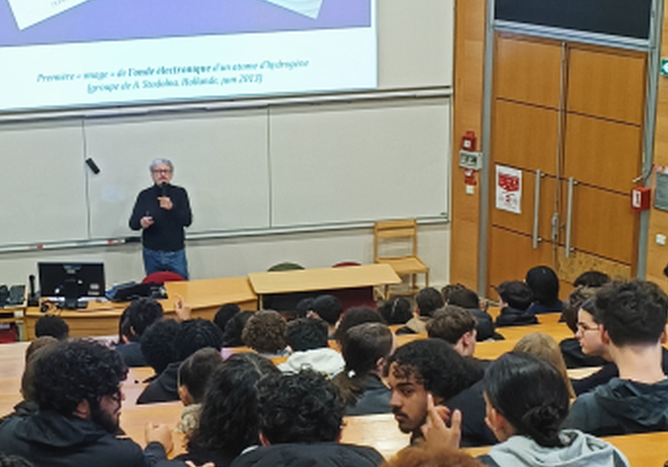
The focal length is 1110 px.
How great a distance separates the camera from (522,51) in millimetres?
9216

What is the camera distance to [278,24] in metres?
9.23

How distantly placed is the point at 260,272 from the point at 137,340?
289 centimetres

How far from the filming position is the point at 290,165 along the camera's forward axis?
946cm

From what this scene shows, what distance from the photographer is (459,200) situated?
992 cm

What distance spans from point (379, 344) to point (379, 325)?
150 millimetres

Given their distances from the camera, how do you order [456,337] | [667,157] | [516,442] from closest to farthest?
[516,442]
[456,337]
[667,157]

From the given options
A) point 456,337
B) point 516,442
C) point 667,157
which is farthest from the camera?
point 667,157

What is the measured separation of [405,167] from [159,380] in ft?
16.2

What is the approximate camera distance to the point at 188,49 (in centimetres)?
910

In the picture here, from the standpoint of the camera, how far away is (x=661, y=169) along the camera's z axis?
844cm

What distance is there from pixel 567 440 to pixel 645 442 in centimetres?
54

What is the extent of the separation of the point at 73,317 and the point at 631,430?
17.0 ft

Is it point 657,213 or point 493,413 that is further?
point 657,213

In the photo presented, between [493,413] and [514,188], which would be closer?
[493,413]

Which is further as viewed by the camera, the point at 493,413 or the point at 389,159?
the point at 389,159

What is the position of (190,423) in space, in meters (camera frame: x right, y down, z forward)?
(-0.48, 0.63, 3.69)

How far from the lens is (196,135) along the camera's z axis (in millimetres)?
9210

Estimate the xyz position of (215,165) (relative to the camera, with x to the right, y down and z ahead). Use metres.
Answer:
(-0.99, -0.57, 9.30)

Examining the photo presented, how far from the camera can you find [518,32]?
30.1 feet

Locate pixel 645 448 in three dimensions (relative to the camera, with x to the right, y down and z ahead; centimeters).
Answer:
(90, 63, 346)

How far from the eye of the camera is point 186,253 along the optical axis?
9.36 meters

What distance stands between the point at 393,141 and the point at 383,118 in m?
0.22
